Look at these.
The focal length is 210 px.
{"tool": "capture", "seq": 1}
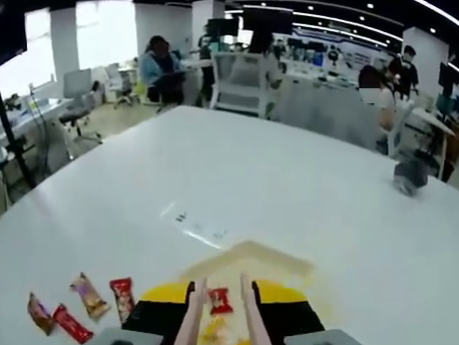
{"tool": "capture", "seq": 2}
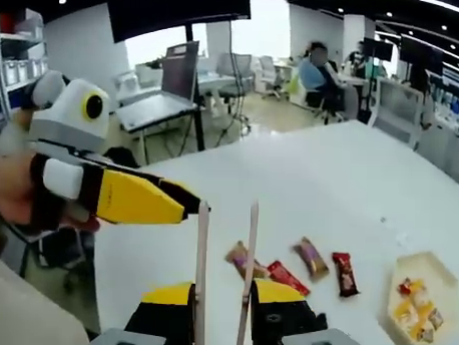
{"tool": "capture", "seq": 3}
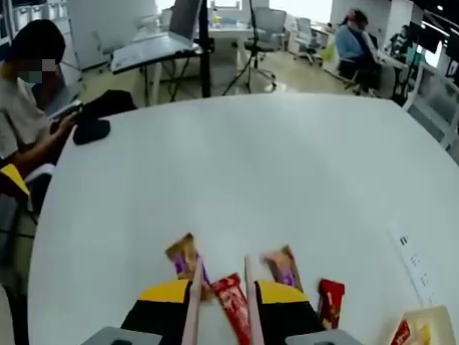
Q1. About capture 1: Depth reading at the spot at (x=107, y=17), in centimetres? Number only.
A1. 329.3

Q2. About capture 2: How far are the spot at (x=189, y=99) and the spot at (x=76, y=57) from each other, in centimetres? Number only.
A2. 423.3

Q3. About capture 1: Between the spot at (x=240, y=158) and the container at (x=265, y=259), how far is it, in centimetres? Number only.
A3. 33.2

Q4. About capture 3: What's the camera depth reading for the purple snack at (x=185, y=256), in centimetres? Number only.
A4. 21.9

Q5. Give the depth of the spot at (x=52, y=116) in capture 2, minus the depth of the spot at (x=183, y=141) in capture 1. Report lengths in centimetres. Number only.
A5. -56.1

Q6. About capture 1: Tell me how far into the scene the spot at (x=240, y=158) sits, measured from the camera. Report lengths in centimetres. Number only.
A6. 59.1

